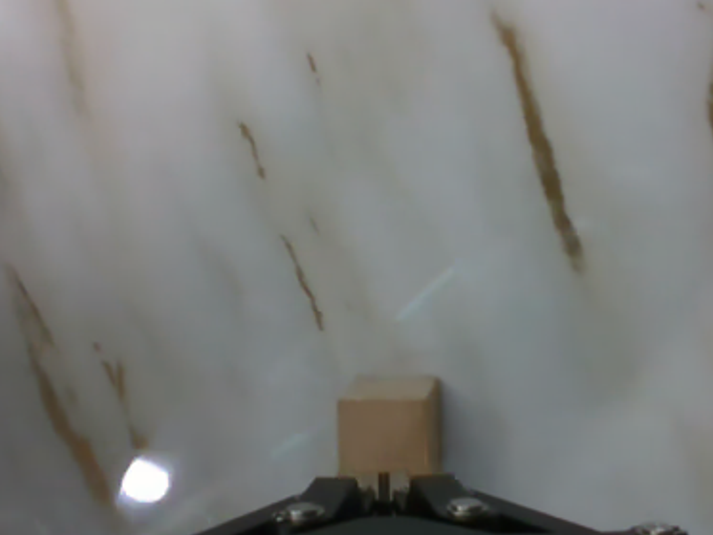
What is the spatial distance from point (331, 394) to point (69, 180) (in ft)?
0.412

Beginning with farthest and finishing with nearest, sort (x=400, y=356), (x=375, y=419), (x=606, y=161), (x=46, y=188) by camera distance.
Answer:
(x=46, y=188), (x=400, y=356), (x=606, y=161), (x=375, y=419)

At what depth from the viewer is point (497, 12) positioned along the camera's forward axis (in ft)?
0.947

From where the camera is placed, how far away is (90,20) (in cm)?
32.0

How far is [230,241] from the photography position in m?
0.315

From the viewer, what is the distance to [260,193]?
311mm

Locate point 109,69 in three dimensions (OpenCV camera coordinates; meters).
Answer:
(-0.090, -0.072, 0.320)

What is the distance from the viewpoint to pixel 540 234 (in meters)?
0.291

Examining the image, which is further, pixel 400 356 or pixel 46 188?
pixel 46 188

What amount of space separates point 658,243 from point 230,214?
150 mm

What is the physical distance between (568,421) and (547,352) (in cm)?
2.5

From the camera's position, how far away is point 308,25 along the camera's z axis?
0.303 m

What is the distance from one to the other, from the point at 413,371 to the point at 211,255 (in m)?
0.085

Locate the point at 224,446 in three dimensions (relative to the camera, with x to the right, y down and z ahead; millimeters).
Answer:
(-48, 66, 322)

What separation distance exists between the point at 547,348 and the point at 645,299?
0.120 ft

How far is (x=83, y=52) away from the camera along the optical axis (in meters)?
0.321

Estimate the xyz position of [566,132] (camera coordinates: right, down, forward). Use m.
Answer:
(0.071, -0.045, 0.287)

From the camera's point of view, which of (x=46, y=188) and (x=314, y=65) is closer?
(x=314, y=65)

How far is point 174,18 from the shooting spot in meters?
0.313

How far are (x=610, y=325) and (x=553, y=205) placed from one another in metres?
0.045

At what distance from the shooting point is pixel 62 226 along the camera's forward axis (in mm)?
329

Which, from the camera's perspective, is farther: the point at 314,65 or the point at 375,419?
the point at 314,65

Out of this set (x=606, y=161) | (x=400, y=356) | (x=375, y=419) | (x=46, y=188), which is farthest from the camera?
(x=46, y=188)
